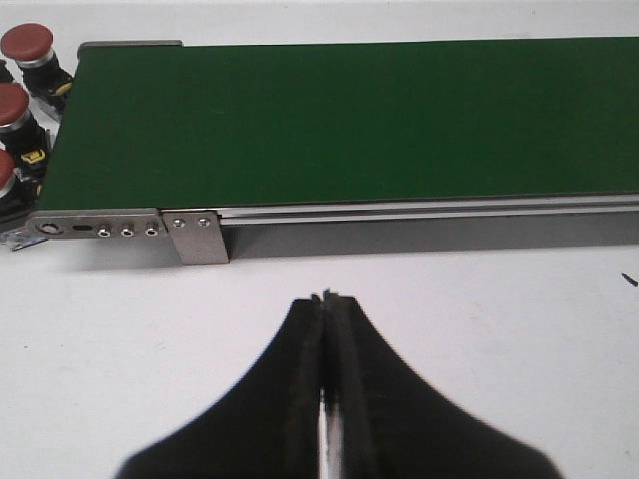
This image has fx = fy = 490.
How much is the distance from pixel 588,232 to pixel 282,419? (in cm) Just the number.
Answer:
37.9
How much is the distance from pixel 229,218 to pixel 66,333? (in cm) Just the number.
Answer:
13.7
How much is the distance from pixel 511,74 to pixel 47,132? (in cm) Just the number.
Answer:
35.8
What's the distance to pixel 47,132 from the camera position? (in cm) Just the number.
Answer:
38.3
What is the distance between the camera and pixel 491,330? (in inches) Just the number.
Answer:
13.5
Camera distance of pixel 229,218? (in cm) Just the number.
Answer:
31.4
